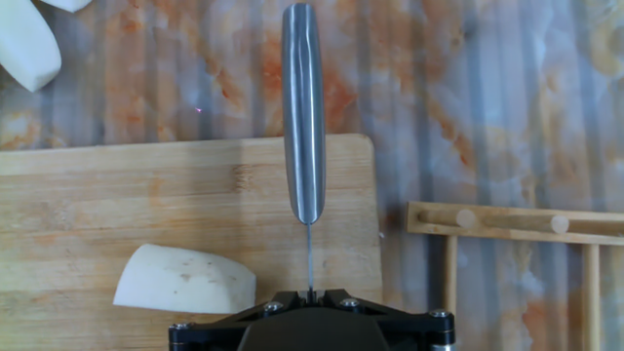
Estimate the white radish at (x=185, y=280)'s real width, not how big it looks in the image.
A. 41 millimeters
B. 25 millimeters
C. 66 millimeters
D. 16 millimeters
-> A
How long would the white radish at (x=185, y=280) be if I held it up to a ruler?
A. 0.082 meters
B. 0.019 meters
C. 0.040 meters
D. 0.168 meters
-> A
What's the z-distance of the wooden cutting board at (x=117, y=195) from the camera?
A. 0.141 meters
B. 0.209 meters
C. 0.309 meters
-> C
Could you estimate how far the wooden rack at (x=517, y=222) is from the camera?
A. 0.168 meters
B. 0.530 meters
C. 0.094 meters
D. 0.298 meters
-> D
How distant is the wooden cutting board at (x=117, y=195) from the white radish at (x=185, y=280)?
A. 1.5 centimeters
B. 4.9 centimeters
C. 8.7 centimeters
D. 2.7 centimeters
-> C
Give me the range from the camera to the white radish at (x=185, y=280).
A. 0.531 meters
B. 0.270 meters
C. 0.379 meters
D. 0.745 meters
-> B
